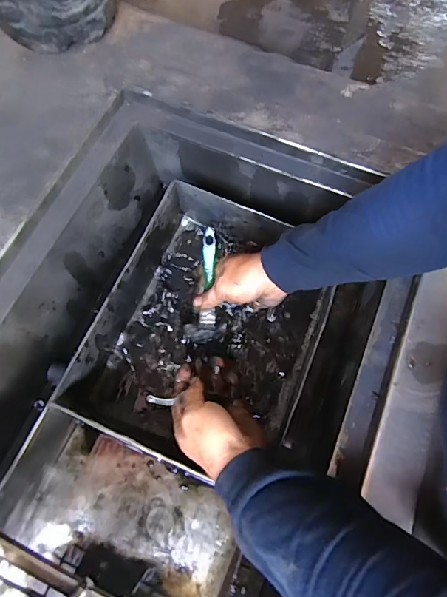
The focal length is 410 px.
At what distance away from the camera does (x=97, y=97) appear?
0.52 m

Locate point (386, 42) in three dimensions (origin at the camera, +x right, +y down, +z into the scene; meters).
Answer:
(0.302, -0.479, 0.688)

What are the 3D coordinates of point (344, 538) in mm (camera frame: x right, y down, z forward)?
(92, 173, 328)

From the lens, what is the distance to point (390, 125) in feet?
1.59

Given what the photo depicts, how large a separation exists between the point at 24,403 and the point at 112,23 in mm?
554

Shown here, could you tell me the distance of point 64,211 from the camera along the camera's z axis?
0.52m

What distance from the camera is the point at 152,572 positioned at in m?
0.57

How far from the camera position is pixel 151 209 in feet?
2.27

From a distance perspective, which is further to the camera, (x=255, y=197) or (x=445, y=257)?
(x=255, y=197)

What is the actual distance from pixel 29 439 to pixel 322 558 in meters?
0.34

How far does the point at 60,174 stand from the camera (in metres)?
0.50

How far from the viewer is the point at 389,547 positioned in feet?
1.02

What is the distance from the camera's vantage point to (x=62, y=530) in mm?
586

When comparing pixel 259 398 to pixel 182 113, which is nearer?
pixel 182 113

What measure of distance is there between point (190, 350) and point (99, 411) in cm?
14.6

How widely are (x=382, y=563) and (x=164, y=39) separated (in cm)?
62.9

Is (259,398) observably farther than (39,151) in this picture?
Yes

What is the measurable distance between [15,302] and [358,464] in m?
0.41

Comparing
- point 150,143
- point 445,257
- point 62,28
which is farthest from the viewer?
point 150,143

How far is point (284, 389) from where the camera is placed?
600 millimetres

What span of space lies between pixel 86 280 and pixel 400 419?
45.0cm

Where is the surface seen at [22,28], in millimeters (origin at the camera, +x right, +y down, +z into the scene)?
(-250, -343, 492)

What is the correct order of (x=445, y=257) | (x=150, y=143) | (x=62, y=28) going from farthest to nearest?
(x=150, y=143) → (x=62, y=28) → (x=445, y=257)
